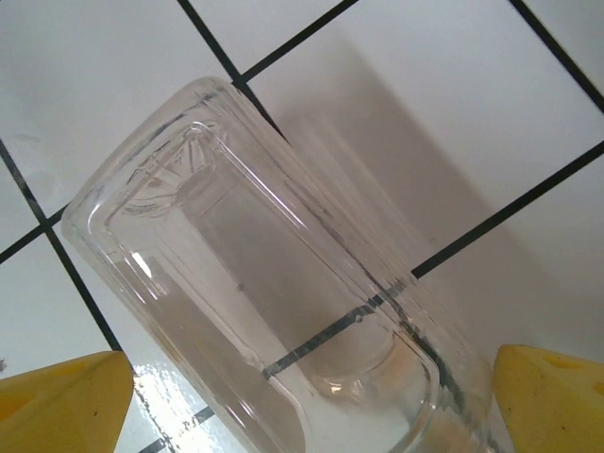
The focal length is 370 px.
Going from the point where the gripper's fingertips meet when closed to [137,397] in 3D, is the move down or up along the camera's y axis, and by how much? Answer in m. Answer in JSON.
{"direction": "down", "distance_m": 0.031}

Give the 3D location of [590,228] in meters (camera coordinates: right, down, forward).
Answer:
(0.100, -0.001, 0.128)

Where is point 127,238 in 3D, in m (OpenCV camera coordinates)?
(-0.070, 0.003, 0.149)

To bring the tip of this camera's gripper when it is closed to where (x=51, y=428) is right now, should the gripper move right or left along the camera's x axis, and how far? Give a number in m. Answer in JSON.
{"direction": "left", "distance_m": 0.047}

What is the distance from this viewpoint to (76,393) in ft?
0.239

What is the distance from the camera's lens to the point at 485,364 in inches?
5.11

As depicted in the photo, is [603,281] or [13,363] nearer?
[603,281]

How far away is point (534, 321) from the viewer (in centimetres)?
12.9

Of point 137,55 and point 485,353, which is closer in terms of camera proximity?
point 485,353

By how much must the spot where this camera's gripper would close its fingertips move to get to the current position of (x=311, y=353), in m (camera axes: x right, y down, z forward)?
(0.002, 0.011, 0.044)

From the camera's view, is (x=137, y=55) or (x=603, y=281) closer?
(x=603, y=281)

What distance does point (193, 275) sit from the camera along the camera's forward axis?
5.71 inches

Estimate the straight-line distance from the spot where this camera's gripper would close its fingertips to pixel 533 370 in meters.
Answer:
0.049

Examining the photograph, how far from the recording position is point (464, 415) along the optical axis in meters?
0.130

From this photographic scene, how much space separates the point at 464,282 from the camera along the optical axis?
13.2 cm

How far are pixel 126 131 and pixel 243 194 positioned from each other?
57 mm

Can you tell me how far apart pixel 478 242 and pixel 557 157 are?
41 mm

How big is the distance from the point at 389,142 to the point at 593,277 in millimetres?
85

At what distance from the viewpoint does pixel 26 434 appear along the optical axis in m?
0.061

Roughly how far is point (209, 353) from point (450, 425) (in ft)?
0.298

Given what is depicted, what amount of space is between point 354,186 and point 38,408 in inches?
4.34

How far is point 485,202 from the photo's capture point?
133mm

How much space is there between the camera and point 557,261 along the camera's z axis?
0.423 ft

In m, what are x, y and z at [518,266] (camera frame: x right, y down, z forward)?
(0.076, 0.013, 0.130)

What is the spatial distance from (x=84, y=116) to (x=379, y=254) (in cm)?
13.4
